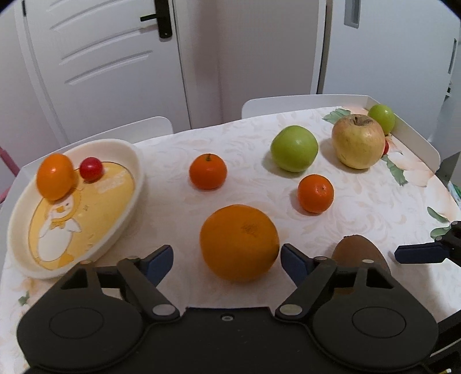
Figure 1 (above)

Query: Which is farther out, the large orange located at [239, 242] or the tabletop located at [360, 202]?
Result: The tabletop.
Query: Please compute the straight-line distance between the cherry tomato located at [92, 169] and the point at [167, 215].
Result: Around 12.2 centimetres.
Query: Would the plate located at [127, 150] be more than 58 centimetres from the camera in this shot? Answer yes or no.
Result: No.
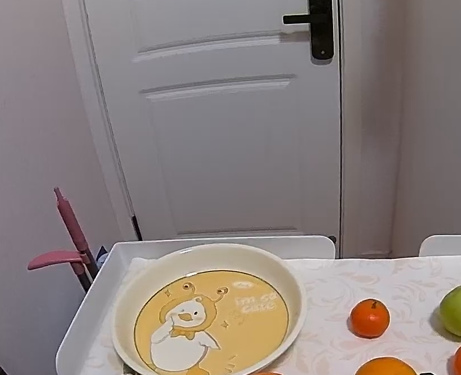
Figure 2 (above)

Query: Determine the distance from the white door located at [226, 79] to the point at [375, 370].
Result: Around 110.9 centimetres.
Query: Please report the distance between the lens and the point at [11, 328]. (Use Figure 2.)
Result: Around 88.9 centimetres.
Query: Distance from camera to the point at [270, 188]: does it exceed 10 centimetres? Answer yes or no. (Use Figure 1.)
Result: Yes.
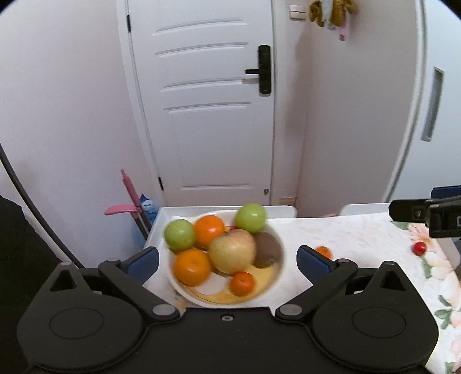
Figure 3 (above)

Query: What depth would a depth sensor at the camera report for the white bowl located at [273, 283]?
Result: Around 29.2 centimetres.
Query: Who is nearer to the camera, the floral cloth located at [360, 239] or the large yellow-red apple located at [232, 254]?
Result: The large yellow-red apple.
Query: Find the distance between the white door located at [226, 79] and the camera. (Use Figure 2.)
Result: Around 128.5 centimetres.
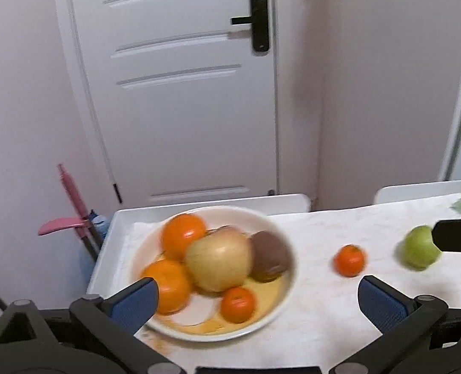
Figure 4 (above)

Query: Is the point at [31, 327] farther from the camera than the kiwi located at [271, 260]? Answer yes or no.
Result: No.
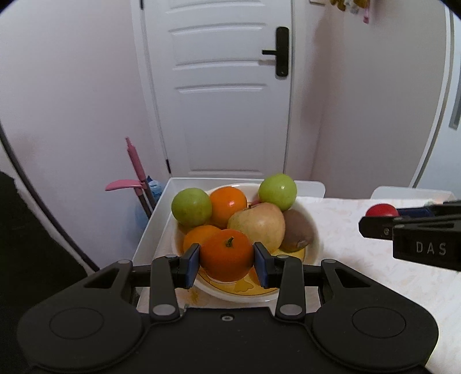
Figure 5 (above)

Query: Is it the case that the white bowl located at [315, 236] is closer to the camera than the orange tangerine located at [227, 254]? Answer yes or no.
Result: No.
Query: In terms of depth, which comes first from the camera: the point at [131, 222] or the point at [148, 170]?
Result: The point at [131, 222].
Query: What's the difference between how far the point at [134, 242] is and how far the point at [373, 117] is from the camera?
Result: Around 52.6 centimetres.
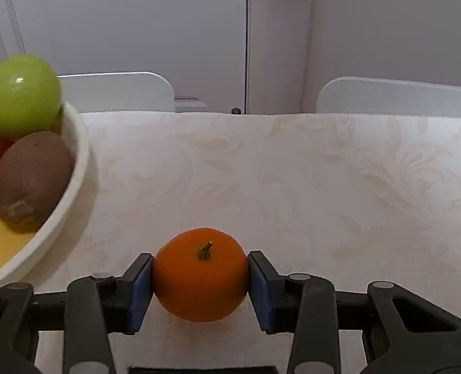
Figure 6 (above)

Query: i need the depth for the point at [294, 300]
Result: Around 10.7 centimetres.
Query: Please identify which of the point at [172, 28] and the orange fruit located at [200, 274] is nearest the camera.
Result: The orange fruit located at [200, 274].
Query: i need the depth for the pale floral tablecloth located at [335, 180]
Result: Around 23.4 centimetres.
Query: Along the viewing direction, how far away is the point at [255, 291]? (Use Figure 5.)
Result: Around 23.8 centimetres.
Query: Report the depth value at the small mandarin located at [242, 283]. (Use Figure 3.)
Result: Around 29.3 centimetres.
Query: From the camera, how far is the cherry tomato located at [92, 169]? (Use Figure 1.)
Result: Around 22.5 centimetres.
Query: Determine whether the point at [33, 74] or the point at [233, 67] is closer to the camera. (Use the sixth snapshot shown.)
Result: The point at [33, 74].
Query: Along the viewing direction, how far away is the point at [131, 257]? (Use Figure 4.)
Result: Around 36.1 centimetres.
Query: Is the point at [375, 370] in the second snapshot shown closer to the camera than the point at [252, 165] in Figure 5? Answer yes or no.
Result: Yes.
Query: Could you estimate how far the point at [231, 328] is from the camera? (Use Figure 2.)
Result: Around 40.7 centimetres.
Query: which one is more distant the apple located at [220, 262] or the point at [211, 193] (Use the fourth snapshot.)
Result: The point at [211, 193].
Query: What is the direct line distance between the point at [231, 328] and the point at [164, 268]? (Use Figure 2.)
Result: Around 11.8 centimetres.
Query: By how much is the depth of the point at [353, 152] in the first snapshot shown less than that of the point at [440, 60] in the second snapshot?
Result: 62.2 centimetres.
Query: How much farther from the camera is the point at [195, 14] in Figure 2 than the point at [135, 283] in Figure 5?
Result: 110.9 centimetres.
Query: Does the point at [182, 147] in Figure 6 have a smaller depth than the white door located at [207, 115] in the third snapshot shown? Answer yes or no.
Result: Yes.
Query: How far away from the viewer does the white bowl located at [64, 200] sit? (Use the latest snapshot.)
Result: Around 17.3 centimetres.
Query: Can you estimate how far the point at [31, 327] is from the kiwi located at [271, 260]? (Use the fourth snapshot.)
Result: Around 28.6 centimetres.
